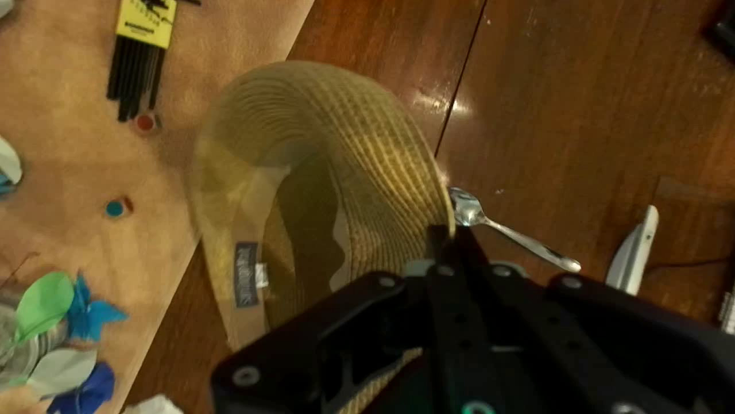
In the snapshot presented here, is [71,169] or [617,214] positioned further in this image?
[617,214]

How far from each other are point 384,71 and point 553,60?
0.207m

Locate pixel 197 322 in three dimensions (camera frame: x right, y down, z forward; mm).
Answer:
(-188, 124, 457)

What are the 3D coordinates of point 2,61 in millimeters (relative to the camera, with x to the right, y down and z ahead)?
(-344, -137, 394)

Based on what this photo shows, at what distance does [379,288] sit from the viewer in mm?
115

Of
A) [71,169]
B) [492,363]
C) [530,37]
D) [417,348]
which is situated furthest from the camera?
[530,37]

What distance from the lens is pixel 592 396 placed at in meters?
0.072

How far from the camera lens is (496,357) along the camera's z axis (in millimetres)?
92

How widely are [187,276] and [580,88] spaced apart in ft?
1.660

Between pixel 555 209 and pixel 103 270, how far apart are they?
51.8cm

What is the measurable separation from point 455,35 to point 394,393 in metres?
0.474

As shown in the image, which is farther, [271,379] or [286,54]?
[286,54]

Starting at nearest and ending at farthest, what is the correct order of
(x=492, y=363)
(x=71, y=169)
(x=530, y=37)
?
(x=492, y=363) → (x=71, y=169) → (x=530, y=37)

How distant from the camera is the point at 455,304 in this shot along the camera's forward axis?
10.2cm

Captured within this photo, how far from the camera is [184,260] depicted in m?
0.447

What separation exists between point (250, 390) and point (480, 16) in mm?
503

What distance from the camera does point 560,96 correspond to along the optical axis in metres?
0.512

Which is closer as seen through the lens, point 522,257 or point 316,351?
point 316,351

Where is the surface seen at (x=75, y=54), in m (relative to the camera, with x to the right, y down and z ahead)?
(-0.285, -0.148, 0.407)

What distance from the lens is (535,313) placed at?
9.9cm

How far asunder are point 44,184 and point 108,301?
5.19 inches

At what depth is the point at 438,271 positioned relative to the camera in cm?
12.7

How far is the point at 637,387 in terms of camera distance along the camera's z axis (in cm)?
7.4
